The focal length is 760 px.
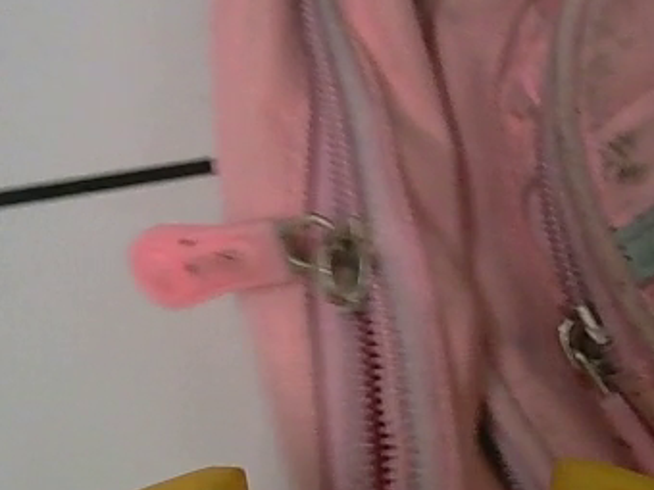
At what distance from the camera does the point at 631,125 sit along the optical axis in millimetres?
117

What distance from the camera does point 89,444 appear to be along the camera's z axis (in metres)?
0.150

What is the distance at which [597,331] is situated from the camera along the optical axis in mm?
118

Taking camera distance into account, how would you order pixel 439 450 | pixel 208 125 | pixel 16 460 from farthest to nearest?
pixel 208 125, pixel 16 460, pixel 439 450

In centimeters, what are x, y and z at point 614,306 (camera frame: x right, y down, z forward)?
(4.5, 1.0, 11.6)

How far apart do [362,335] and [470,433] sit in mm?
22

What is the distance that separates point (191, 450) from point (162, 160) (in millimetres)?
60

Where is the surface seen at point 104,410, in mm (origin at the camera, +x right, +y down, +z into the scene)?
(-43, 32, 152)

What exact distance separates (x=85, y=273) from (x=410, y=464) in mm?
81

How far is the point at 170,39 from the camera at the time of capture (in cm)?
17.1

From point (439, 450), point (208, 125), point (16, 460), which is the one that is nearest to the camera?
point (439, 450)

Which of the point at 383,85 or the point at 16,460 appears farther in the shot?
the point at 16,460

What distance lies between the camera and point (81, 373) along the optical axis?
0.501 ft

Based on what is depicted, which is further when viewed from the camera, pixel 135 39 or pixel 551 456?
pixel 135 39

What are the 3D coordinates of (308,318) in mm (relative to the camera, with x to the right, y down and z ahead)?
(-3, 11, 117)

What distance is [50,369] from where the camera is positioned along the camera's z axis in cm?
15.1

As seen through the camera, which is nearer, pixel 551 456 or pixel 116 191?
pixel 551 456

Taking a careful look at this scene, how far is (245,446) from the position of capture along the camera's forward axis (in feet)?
0.511

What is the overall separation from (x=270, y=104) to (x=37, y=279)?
0.067 m

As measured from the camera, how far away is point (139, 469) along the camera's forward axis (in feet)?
0.495

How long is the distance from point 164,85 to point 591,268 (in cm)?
10.1

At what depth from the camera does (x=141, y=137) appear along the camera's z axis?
0.165 metres
